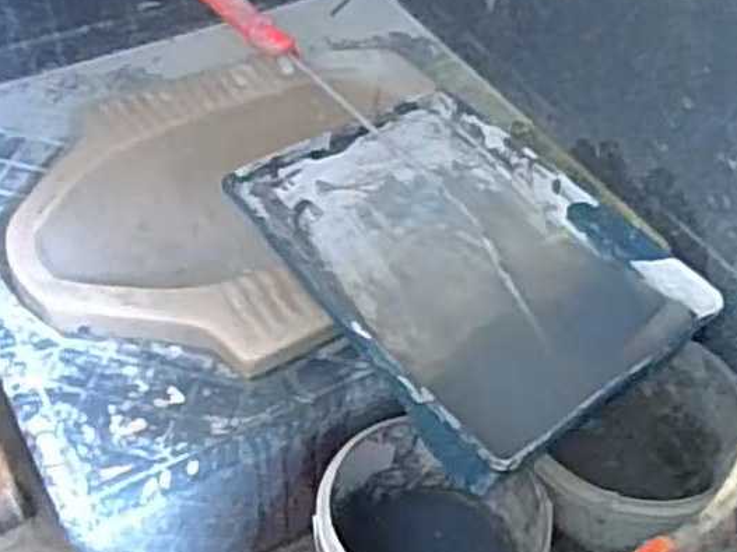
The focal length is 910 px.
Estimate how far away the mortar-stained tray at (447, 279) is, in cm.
79.4
